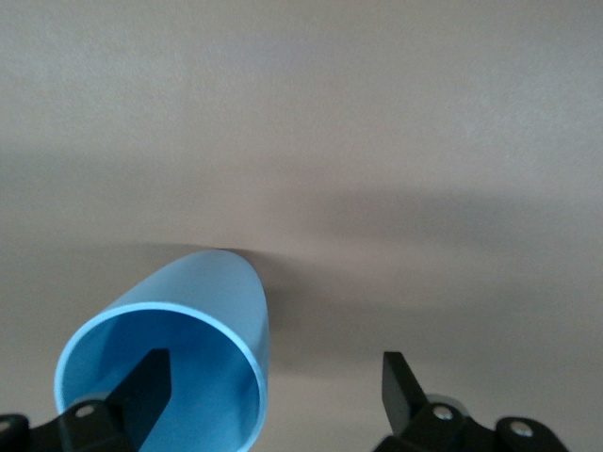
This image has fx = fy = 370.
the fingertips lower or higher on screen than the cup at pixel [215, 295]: lower
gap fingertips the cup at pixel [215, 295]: 4.4cm
